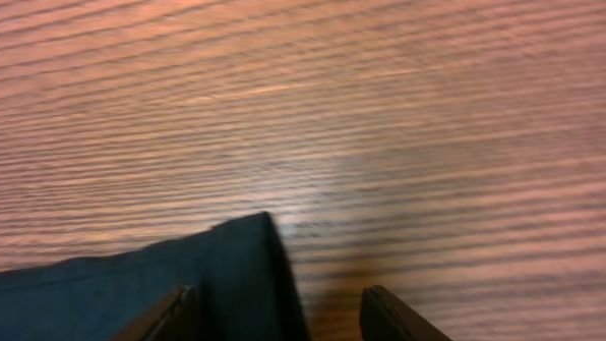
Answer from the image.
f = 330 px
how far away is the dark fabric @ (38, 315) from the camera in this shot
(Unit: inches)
4.8 inches
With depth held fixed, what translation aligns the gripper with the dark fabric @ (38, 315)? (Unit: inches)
left by 3.6 inches, then down by 1.0 inches
